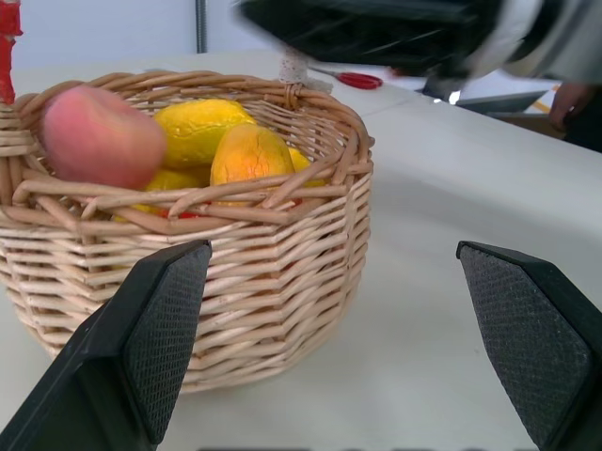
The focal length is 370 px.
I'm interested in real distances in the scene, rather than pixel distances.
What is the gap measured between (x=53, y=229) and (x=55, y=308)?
0.149ft

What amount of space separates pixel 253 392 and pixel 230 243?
0.284 feet

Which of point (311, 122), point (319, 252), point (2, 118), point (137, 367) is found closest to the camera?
point (137, 367)

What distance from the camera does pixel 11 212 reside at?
12.6 centimetres

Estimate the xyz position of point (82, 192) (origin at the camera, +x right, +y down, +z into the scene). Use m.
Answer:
(-0.074, -0.012, 0.123)

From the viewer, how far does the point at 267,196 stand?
0.446 feet

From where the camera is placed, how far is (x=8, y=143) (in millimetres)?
119

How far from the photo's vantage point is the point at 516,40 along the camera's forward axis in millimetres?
169

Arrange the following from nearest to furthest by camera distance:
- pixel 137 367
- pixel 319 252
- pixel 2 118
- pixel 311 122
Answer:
1. pixel 137 367
2. pixel 2 118
3. pixel 319 252
4. pixel 311 122

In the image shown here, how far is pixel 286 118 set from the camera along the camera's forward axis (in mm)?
269

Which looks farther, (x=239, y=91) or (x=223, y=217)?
(x=239, y=91)

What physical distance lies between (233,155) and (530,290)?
0.15 metres

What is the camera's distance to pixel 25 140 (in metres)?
0.12

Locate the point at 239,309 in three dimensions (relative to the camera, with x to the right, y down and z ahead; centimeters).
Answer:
(-2.6, 3.5, 15.5)

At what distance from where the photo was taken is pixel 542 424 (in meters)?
0.07

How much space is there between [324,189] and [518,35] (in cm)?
11.6

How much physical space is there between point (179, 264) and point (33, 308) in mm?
118

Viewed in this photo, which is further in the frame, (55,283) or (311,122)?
(311,122)

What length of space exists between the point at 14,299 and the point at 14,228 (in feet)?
0.16

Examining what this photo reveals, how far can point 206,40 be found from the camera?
92.9 cm

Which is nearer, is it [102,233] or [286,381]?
[102,233]

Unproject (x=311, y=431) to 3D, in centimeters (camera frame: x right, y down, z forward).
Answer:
(0.5, 9.4, 16.8)

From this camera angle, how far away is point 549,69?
18.6cm
